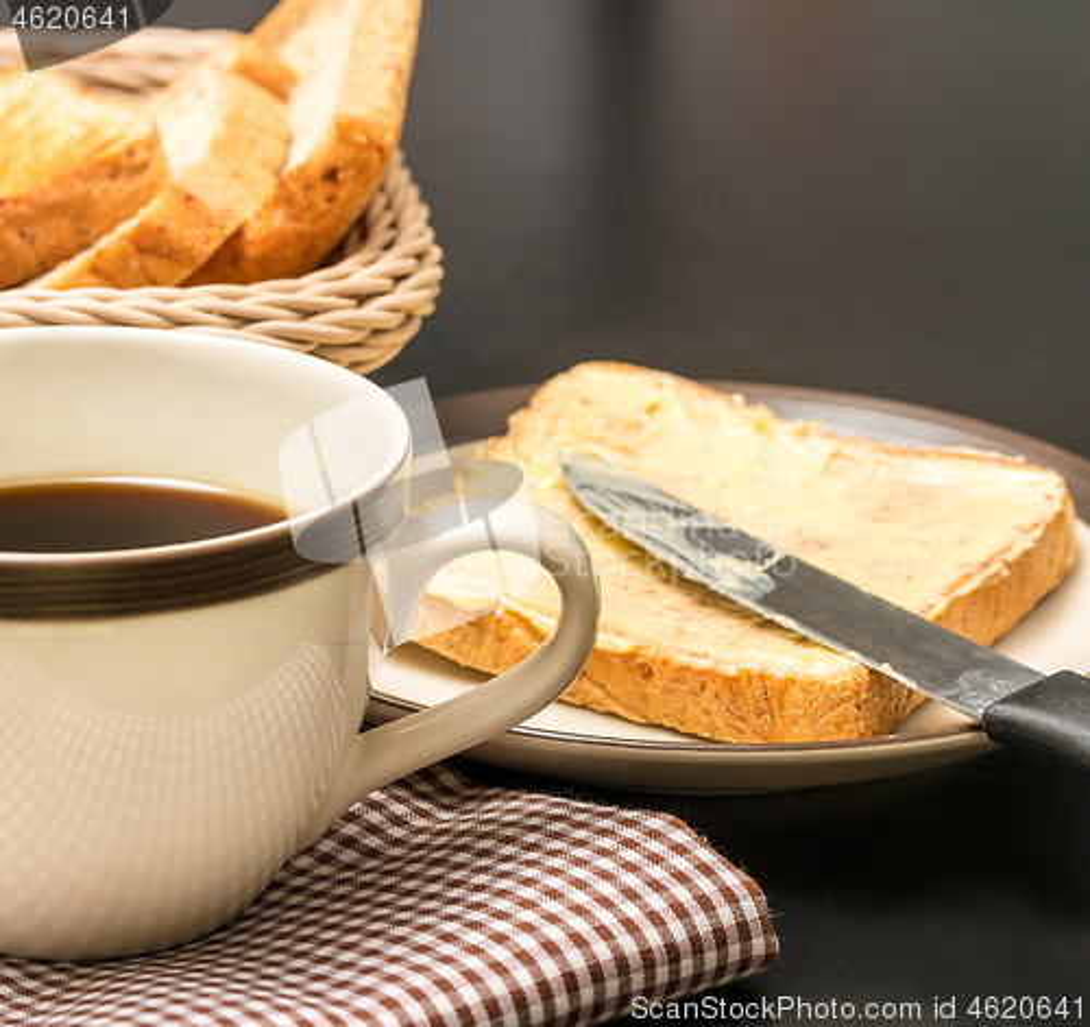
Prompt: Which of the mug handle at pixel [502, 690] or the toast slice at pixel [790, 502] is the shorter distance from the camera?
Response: the mug handle

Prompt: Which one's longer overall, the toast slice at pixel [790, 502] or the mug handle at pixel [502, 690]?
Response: the toast slice

